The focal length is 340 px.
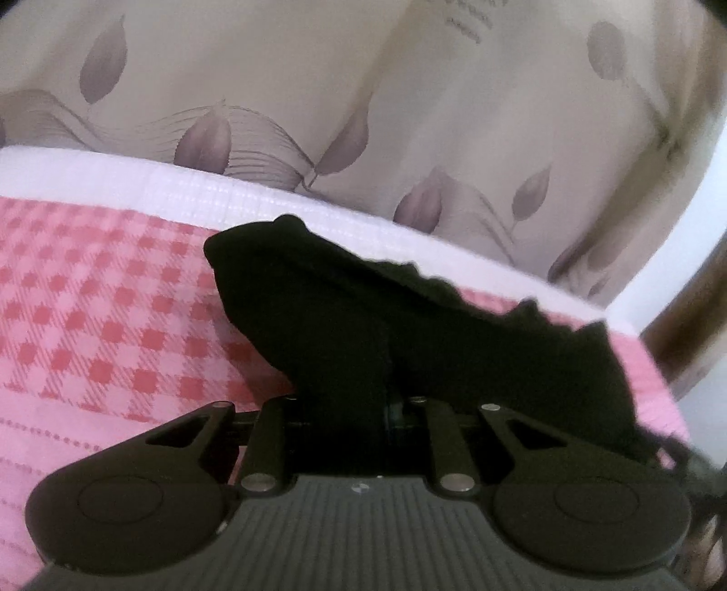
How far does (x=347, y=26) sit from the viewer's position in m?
0.217

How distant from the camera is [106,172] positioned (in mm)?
226

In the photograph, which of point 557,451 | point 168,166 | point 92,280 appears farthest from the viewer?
point 168,166

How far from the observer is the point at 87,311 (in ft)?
0.471

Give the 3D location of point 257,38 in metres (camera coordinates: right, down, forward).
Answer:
(-0.086, -0.223, 0.214)

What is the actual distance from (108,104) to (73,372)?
264 mm

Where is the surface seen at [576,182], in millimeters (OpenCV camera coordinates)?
(296, -159, 367)

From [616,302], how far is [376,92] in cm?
67.6

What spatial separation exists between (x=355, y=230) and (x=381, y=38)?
186mm

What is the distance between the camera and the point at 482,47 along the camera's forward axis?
237 millimetres

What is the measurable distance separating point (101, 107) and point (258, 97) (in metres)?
0.167

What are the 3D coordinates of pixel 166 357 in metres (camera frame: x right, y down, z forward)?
(-0.100, 0.030, 0.154)

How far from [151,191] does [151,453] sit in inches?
9.95

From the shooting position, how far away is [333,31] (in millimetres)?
220

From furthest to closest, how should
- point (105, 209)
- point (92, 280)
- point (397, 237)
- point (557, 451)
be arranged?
point (397, 237)
point (105, 209)
point (92, 280)
point (557, 451)

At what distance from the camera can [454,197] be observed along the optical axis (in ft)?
1.206

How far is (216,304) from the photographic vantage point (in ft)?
0.632

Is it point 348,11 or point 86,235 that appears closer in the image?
point 86,235

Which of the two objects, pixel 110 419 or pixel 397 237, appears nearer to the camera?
pixel 110 419

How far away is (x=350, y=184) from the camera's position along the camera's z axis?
1.047ft

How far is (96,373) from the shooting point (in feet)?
0.414

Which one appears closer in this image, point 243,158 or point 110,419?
point 110,419

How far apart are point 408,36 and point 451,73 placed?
0.179 ft
